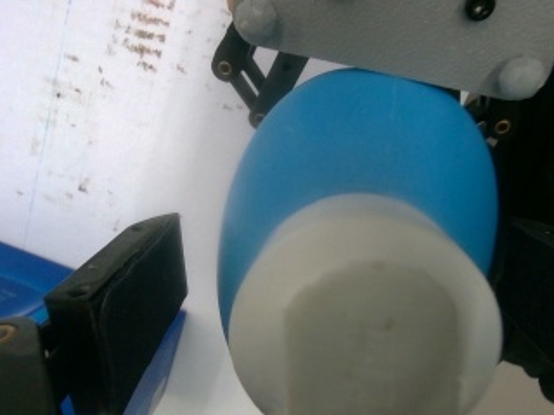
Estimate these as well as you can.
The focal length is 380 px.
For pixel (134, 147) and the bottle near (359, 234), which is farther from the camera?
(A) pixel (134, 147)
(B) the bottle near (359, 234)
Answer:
(A) pixel (134, 147)
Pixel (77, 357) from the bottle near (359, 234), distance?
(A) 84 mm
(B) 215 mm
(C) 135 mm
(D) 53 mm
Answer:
(D) 53 mm
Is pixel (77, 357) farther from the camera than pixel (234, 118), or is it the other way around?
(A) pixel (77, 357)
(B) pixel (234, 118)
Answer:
(B) pixel (234, 118)
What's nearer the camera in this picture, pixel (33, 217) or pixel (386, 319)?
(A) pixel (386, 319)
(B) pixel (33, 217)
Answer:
(A) pixel (386, 319)
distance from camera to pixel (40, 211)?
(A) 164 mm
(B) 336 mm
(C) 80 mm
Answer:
(B) 336 mm
